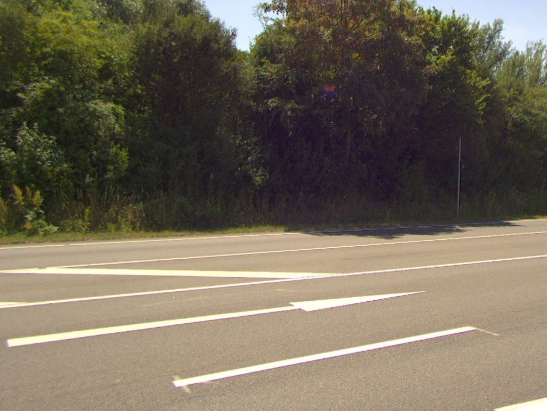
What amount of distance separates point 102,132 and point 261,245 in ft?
26.3

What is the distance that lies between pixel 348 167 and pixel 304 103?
128 inches

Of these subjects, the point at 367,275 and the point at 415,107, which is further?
the point at 415,107

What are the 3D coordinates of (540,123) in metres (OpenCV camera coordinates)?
(16.55, -4.83, 30.03)

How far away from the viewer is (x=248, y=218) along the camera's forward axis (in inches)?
717

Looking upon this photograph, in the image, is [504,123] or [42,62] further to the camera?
[504,123]

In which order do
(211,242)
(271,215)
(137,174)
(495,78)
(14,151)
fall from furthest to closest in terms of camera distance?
(495,78) > (271,215) > (137,174) > (14,151) > (211,242)

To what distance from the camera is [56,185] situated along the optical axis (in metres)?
16.3

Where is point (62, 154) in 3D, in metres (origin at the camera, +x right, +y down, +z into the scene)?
(-6.43, -1.54, 16.81)

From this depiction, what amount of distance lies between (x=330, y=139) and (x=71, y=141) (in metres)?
9.75

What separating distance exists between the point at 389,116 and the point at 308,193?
490cm

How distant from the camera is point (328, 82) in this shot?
726 inches

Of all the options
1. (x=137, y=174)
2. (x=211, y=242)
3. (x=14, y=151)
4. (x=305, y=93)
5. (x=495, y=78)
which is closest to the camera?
(x=211, y=242)

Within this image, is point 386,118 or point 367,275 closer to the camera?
point 367,275

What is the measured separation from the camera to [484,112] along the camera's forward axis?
25.1 metres

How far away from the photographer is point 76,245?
1189 centimetres

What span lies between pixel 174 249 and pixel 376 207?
12313 millimetres

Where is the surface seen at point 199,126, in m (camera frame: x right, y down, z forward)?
(-2.63, -2.77, 19.20)

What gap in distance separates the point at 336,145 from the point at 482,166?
10.3 m

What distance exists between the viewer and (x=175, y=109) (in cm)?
1963

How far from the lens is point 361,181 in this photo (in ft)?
75.1

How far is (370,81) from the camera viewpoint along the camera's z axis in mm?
17828

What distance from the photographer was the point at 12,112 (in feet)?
56.3
